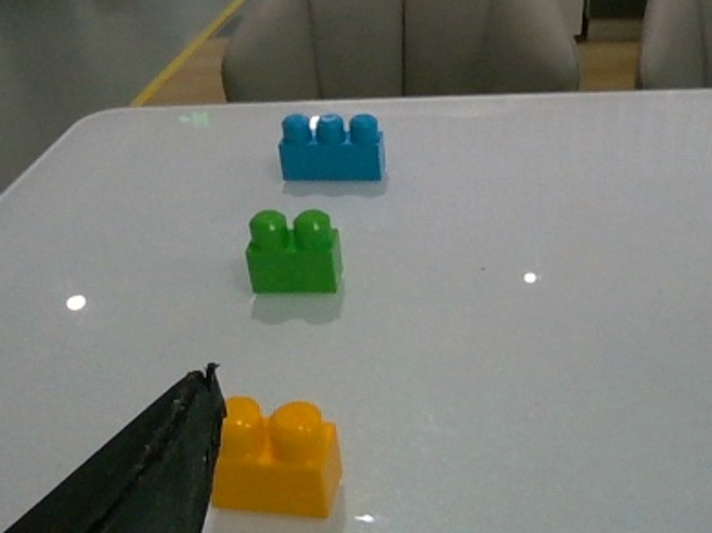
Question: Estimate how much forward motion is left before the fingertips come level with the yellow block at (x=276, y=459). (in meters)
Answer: ~0.176 meters

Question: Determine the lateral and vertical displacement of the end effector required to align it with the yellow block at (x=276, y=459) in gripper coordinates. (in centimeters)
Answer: Left by 8.6 centimeters, down by 22.4 centimeters

